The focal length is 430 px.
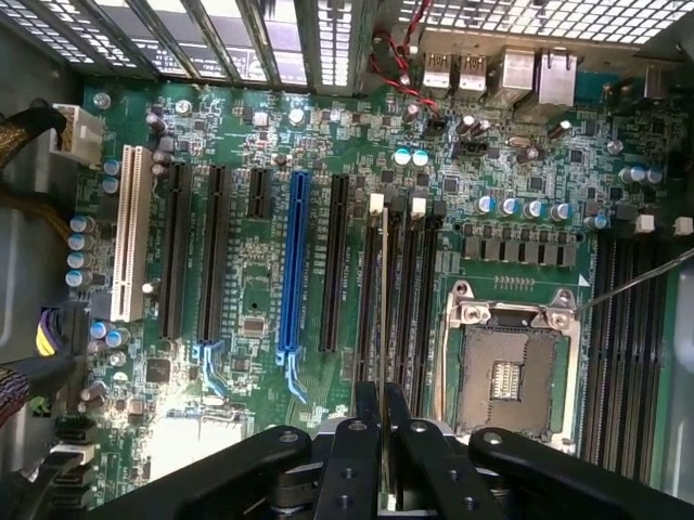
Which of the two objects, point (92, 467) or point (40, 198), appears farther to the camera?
point (92, 467)

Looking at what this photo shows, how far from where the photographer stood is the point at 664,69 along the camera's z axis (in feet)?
0.668

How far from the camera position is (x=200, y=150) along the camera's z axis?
0.220m

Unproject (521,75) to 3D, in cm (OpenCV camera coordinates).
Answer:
(8.1, -8.8, 19.7)

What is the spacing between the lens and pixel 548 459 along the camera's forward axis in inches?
3.58

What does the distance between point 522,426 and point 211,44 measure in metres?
0.238

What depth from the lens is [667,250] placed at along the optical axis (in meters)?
0.224

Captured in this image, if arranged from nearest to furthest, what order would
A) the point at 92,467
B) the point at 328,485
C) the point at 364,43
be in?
the point at 328,485 < the point at 364,43 < the point at 92,467

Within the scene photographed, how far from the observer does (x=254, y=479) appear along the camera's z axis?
88 mm

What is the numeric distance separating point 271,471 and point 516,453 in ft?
0.178

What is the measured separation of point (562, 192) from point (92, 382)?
0.871 feet

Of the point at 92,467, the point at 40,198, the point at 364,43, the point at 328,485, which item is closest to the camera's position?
the point at 328,485

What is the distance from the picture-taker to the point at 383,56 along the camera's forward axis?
0.207m

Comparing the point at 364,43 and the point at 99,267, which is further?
the point at 99,267

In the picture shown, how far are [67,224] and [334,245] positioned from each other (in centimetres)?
13.5

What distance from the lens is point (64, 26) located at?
0.171 m

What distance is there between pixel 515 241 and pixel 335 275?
0.096 m

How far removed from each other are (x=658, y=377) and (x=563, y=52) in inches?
6.82

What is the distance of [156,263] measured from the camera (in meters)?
0.220

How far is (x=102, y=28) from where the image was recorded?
0.561 feet

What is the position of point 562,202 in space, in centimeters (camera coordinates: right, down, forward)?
(11.5, -3.4, 22.7)

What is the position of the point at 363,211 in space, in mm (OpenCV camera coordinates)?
(9, -28, 223)

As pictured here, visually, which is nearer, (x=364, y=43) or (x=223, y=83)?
(x=364, y=43)
